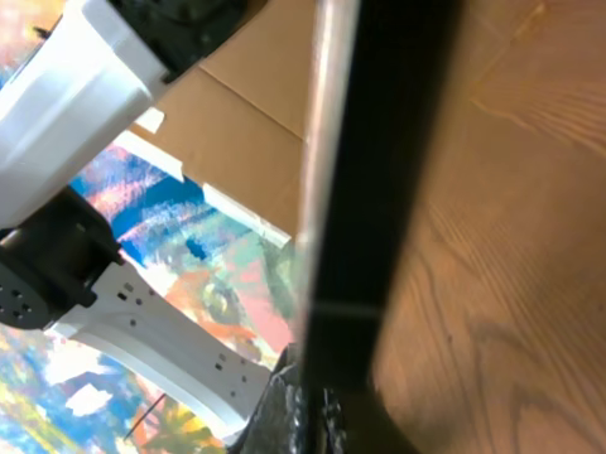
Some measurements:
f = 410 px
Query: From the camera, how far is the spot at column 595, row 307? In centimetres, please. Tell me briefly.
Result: The depth of the spot at column 595, row 307 is 33.8 cm.
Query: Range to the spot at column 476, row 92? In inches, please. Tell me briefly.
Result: The estimated depth of the spot at column 476, row 92 from the camera is 30.6 in.
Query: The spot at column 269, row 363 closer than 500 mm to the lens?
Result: nope
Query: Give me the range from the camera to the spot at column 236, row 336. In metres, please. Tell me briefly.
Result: The spot at column 236, row 336 lies at roughly 1.070 m from the camera.
